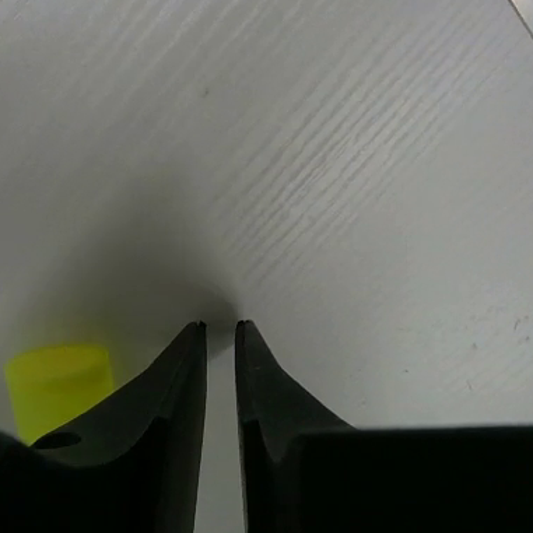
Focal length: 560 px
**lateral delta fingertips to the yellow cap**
41 millimetres left

